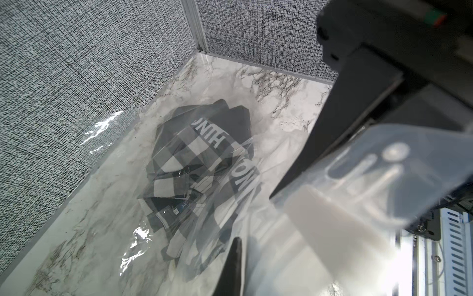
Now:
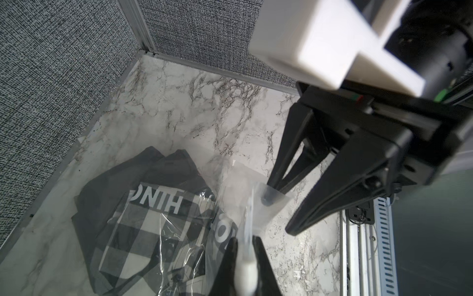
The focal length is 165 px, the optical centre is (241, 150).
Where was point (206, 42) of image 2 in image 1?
[251, 39]
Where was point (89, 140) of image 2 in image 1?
[146, 115]
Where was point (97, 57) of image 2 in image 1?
[162, 51]
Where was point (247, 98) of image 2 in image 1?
[285, 88]
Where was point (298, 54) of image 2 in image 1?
moved
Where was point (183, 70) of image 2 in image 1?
[228, 64]
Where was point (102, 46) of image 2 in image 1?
[167, 43]
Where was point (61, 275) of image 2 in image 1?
[108, 215]
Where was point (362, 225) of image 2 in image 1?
[421, 238]
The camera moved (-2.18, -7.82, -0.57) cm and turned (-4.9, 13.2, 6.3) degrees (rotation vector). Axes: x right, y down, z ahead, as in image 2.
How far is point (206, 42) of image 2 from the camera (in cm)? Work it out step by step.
Same point in image 1: (251, 39)
Lens distortion: small, but non-square pixels can throw off triangulation
Estimated depth ≈ 54.2 cm
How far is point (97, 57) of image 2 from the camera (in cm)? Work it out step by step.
Same point in image 1: (162, 51)
Lens distortion: small, but non-square pixels can throw off triangulation
Estimated depth ≈ 49.2 cm
